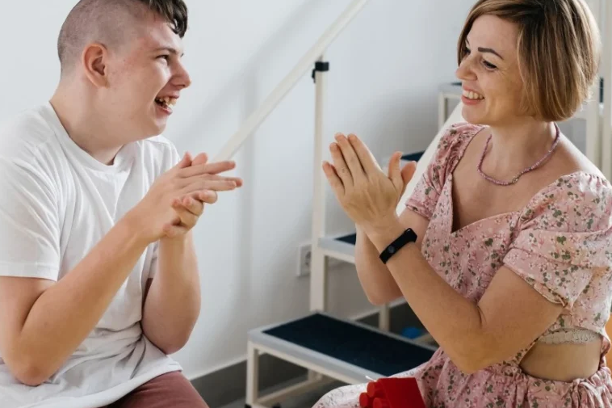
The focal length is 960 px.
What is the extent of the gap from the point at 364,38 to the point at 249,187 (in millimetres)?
735

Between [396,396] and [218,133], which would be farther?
[218,133]

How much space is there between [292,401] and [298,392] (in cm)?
9

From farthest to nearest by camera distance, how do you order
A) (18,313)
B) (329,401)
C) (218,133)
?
1. (218,133)
2. (329,401)
3. (18,313)

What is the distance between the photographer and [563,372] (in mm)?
1659

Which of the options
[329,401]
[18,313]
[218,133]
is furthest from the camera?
[218,133]

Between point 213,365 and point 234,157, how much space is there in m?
0.69

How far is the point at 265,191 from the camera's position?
3.23m

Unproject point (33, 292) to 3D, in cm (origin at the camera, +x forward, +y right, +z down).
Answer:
(150, -42, 14)

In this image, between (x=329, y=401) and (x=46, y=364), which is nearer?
(x=46, y=364)

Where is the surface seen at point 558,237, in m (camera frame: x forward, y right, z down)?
(1.55, 0.41, 0.05)

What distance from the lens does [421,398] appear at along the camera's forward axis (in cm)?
172

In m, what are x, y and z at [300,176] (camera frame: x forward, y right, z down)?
(3.34, -0.02, -0.10)

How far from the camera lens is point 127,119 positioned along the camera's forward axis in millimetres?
1663

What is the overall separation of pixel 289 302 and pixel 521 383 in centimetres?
181

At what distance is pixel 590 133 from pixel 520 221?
55.0 inches

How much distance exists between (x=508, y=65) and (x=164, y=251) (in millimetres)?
692

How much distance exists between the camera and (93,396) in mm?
1630

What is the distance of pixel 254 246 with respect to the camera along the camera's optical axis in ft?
10.6

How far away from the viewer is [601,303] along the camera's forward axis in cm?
164

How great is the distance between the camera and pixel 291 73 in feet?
9.64

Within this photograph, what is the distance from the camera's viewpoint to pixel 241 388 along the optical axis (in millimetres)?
3277

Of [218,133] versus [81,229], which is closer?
[81,229]
